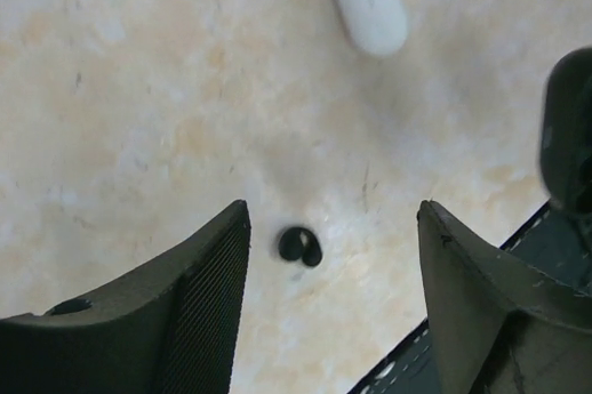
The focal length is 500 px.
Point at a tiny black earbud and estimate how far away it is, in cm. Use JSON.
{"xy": [298, 247], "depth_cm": 28.1}
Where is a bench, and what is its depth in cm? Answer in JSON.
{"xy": [71, 47], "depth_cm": 24.6}
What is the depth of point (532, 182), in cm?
37.2
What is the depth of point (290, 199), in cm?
29.0
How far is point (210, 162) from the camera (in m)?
0.272
